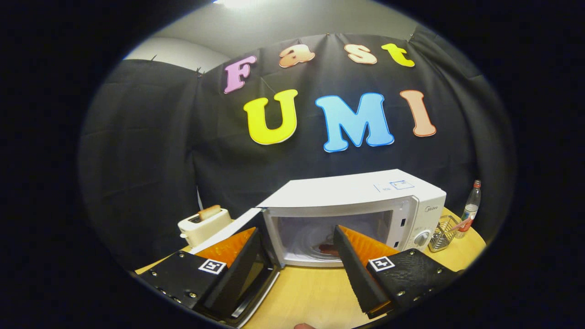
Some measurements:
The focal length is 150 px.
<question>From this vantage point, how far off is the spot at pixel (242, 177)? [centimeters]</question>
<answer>76.7</answer>
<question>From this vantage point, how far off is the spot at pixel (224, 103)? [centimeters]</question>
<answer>77.2</answer>
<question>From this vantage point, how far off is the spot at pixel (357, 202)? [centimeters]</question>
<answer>22.1</answer>
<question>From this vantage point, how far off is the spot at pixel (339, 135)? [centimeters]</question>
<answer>62.9</answer>
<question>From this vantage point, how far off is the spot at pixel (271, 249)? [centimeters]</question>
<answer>28.3</answer>
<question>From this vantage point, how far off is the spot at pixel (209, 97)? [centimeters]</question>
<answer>79.2</answer>
